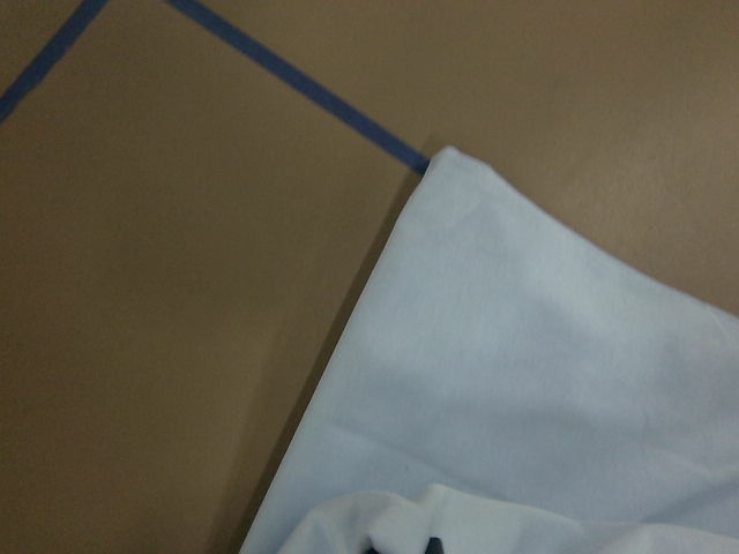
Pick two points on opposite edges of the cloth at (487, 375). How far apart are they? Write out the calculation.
Actual span ~ 17.2 cm
Edge pixels: (480, 162), (492, 496)
Apparent span = sqrt((492 - 480)**2 + (496 - 162)**2) = 334 px
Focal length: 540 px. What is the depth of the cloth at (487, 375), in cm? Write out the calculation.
Depth = focal length * actual span / apparent span = 540 * 17.2 / 334 = 27.8 cm
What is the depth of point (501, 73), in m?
0.301
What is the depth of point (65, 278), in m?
0.252
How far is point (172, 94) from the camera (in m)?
0.270
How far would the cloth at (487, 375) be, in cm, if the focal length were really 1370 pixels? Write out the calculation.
Depth = focal length * actual span / apparent span = 1370 * 17.2 / 334 = 70.6 cm
